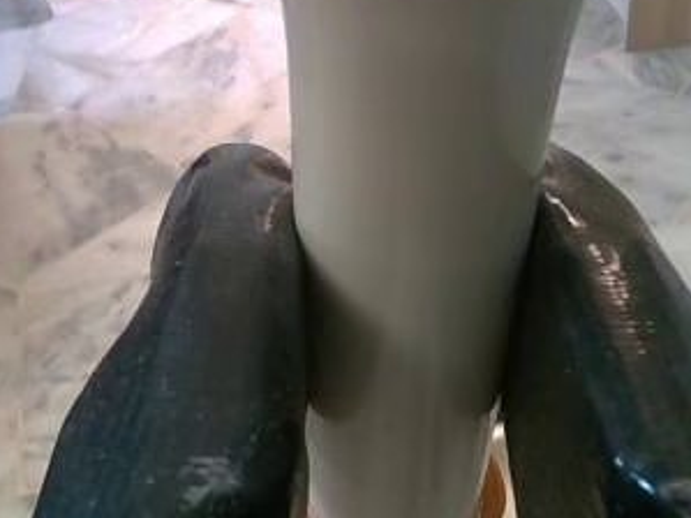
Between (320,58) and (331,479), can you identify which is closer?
(320,58)

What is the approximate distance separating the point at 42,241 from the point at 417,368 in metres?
1.268

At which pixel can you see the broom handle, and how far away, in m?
(421,58), 0.063 m

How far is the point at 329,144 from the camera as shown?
0.071 meters

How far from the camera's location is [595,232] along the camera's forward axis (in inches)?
3.22

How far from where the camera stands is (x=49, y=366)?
1.114 metres

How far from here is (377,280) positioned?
77 millimetres

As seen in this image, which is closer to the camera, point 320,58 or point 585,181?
point 320,58

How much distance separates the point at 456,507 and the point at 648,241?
38 mm

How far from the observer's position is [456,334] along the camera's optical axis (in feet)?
0.269

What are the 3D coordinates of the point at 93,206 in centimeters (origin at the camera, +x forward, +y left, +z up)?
(132.9, 35.5, 7.5)

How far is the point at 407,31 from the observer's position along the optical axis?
62 mm

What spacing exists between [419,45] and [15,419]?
1079 millimetres

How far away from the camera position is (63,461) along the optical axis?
0.069 m

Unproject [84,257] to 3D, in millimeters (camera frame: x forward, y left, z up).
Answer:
(1250, 345, 3)

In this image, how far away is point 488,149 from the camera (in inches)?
2.77

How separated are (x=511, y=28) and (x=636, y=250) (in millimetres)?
26
